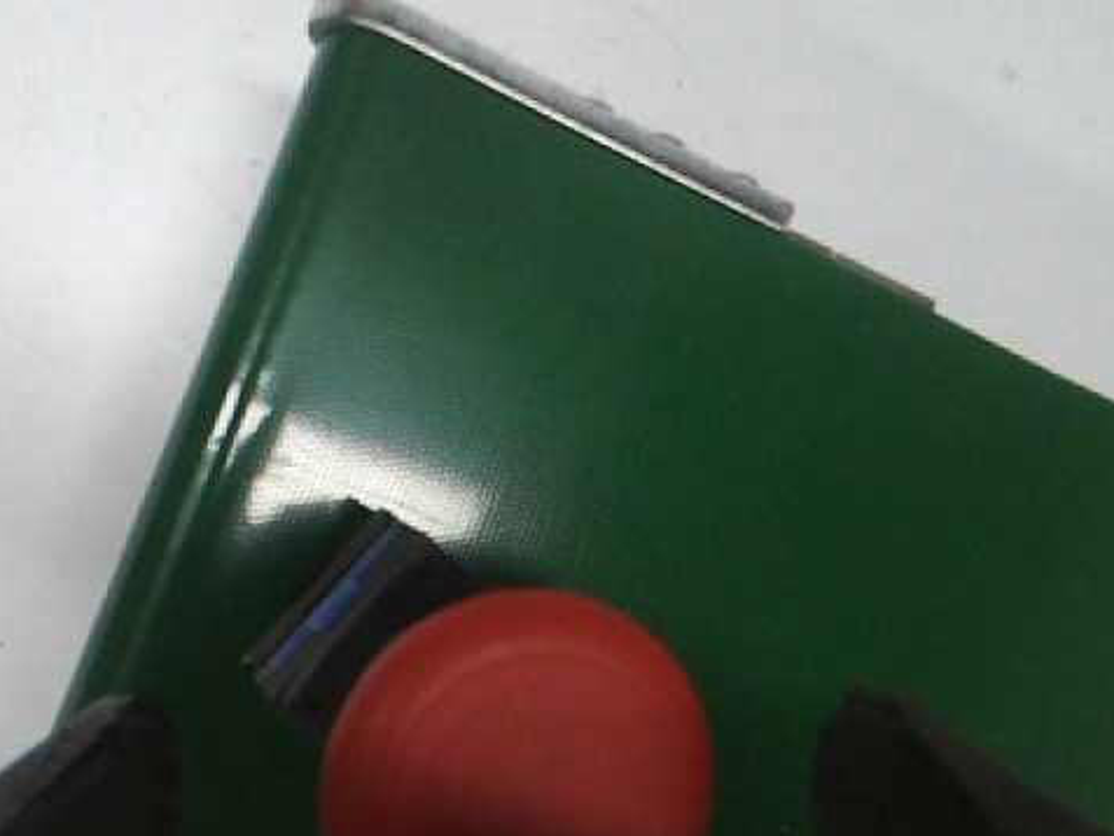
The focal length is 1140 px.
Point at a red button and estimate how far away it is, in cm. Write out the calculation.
Pixel: (517, 764)
Opposite edges: (323, 791), (711, 791)
Size in pixels = 711 - 323 = 388 px
True size ~ 4.7 cm
Depth = focal length * true size / size in pixels = 1140 * 4.7 / 388 = 13.8 cm
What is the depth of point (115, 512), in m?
0.231
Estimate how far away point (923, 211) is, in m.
0.274
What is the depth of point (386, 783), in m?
0.127
